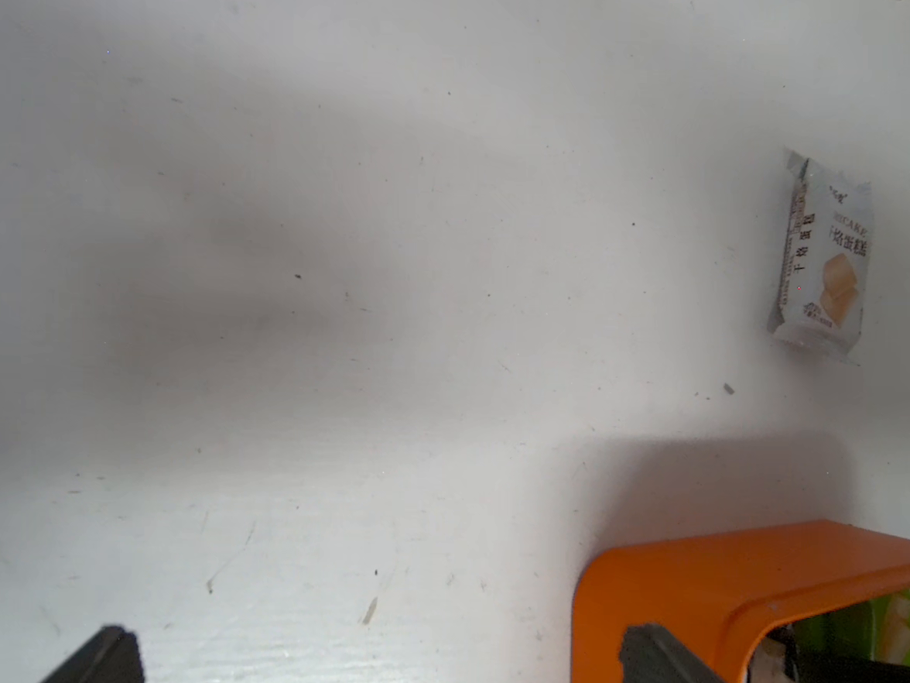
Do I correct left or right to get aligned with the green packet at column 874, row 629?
right
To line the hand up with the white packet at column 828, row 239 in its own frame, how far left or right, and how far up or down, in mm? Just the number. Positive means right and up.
(+210, +21)
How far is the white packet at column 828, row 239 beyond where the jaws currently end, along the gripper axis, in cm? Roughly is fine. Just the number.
18
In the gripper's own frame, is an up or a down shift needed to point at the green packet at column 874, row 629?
down
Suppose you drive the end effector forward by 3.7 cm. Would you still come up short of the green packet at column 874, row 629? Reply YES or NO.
YES
